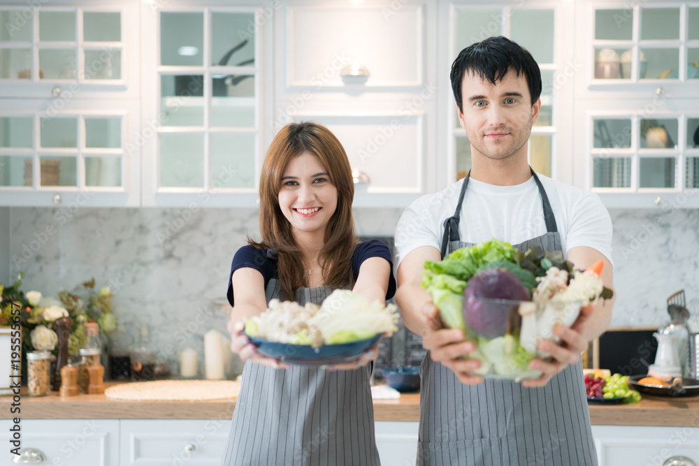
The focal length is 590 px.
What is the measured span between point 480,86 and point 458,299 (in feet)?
1.95

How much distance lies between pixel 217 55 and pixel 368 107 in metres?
0.66

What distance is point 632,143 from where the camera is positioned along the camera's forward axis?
2.30 meters

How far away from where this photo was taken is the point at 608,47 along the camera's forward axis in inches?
90.5

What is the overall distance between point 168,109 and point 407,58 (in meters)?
0.98

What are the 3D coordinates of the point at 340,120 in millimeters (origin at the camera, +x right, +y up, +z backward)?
(-37, 440, -2305)

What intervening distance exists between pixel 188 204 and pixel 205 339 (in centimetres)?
63

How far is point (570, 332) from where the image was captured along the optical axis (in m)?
0.90

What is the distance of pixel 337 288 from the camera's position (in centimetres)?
139

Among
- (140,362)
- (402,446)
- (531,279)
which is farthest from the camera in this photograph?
(140,362)

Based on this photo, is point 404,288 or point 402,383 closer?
point 404,288

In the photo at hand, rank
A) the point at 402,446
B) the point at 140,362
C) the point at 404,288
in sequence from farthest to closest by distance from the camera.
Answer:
the point at 140,362 → the point at 402,446 → the point at 404,288

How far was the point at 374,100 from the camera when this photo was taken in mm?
2305

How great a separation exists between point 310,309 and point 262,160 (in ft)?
4.50

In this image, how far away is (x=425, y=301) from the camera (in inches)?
45.4

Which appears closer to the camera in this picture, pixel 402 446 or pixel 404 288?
pixel 404 288

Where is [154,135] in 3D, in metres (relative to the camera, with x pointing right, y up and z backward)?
(-0.78, 0.39, -2.36)

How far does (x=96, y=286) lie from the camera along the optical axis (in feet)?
8.97

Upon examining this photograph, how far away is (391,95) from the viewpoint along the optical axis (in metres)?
2.30

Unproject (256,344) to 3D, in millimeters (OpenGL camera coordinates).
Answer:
(-154, -186, -982)

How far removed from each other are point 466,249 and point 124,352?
210 centimetres

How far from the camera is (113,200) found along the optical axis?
7.77 ft

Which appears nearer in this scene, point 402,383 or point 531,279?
point 531,279
